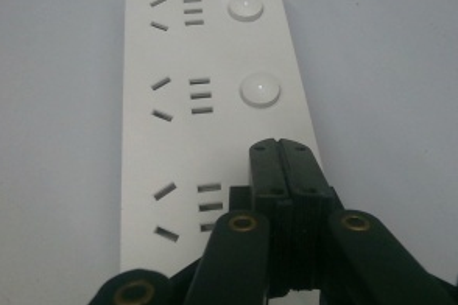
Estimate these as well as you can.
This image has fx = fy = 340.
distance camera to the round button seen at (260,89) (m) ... 0.13
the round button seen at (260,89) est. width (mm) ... 14
